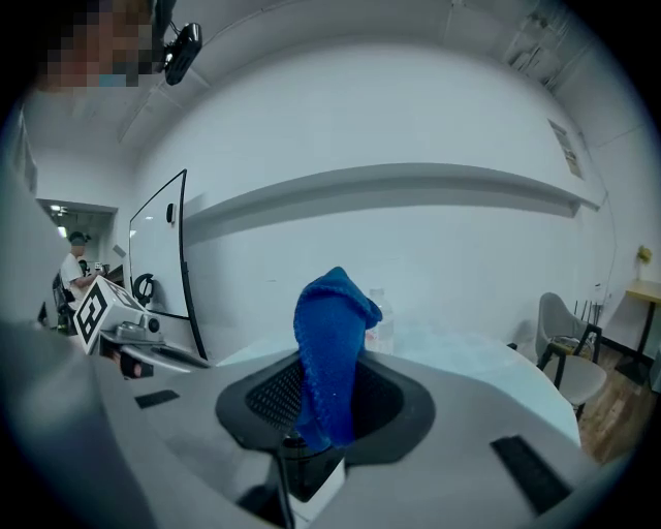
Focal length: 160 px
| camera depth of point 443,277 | 71.7 cm |
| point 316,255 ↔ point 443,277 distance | 69.1 cm |
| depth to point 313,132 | 63.9 cm |
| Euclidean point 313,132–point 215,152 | 69.5 cm |
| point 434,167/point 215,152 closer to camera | Point 434,167 |
